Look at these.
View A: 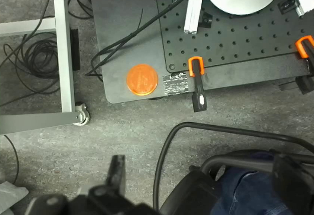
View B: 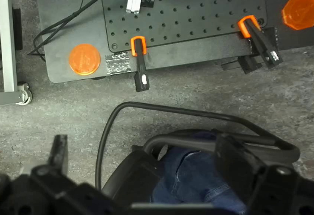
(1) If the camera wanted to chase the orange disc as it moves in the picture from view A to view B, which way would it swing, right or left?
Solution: left
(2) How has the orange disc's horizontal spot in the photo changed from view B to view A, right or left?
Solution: right
